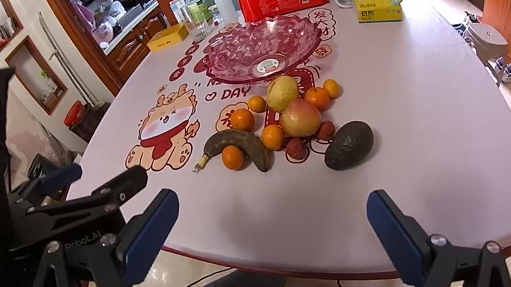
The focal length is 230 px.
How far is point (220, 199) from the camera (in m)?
0.35
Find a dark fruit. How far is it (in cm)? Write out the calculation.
Location: (351, 143)
Edges: (337, 169), (364, 122)
Size in the image = √((364 - 337)² + (169 - 122)²) = 54 px
True size ≈ 7.8 cm
Depth = focal length · true size / size in the image = 230 · 7.8 / 54 = 33.2 cm
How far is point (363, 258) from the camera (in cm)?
24.1
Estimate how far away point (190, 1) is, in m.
0.79
